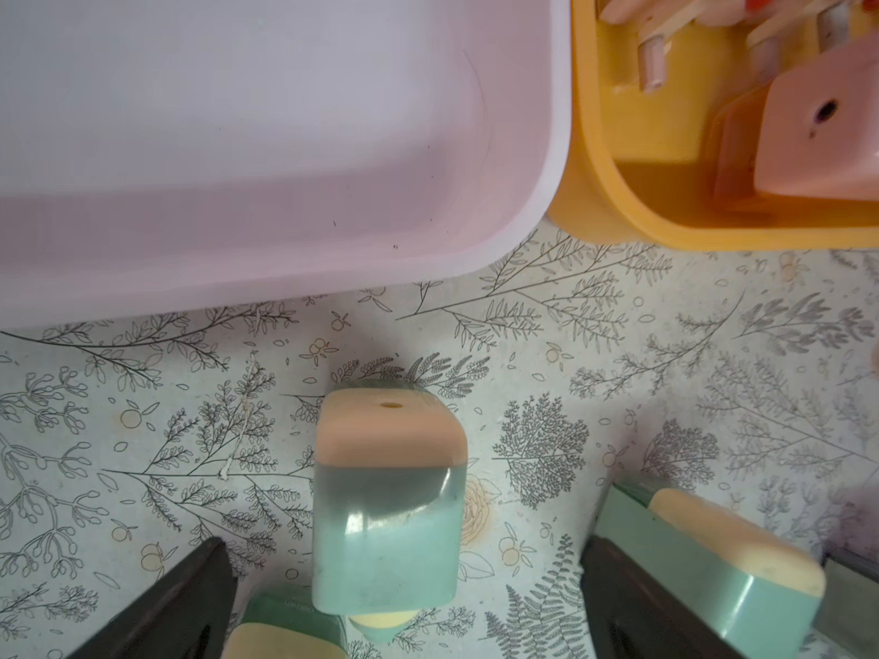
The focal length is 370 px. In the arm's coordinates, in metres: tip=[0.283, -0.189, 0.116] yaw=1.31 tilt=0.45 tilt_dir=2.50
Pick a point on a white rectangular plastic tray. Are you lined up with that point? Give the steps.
White rectangular plastic tray: at (148, 156)
Spot straight below the gripper: (397, 501)
Offset right in the picture ≈ -0.105 m
Offset up in the picture ≈ 0.127 m
Picture right, in the arm's axes = (cos(yaw), sin(yaw)) = (cos(1.31), sin(1.31)) = (0.258, 0.966)
Picture up, in the arm's axes = (-sin(yaw), cos(yaw)) = (-0.966, 0.258)
Move = offset right × picture right + offset up × picture up = -0.105 × (0.258, 0.966) + 0.127 × (-0.966, 0.258) = (-0.150, -0.069) m
New position = tip + move = (0.283, -0.189) + (-0.150, -0.069) = (0.133, -0.258) m
Distance to move = √((-0.150)² + (-0.069)²) = 0.165 m
Lined up (within 0.02 m)? 0.165 ≥ 0.02, so no
